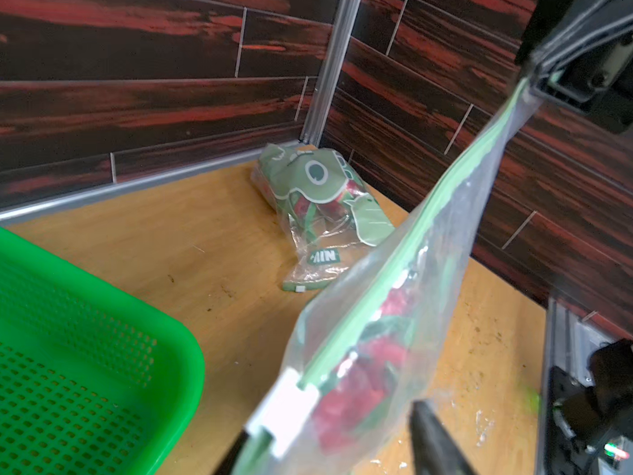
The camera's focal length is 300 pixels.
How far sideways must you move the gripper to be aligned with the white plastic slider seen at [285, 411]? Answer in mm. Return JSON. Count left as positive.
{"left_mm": 12}

